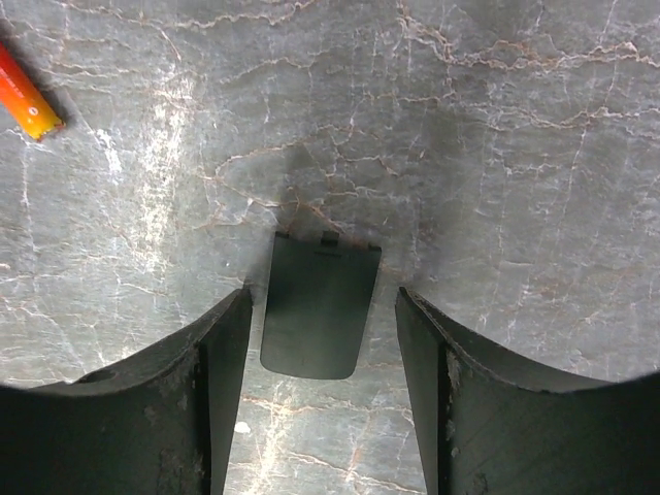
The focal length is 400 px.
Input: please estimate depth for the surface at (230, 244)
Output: 14.5 cm
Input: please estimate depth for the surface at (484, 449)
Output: 6.9 cm
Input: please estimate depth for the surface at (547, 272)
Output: 15.2 cm
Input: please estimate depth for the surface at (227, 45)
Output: 12.3 cm
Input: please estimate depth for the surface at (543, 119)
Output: 13.2 cm
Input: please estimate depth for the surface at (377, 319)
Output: 15.7 cm
